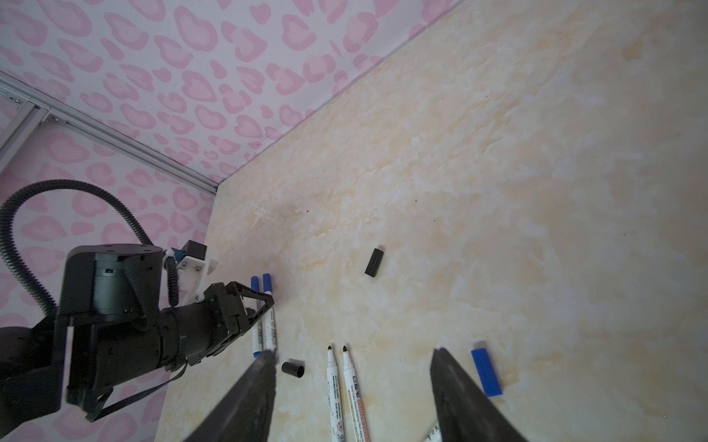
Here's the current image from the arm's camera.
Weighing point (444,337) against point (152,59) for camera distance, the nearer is point (444,337).
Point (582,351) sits 7.5 inches from the camera.
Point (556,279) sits 8.5 inches from the camera.
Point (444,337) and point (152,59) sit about 28.0 inches from each other.
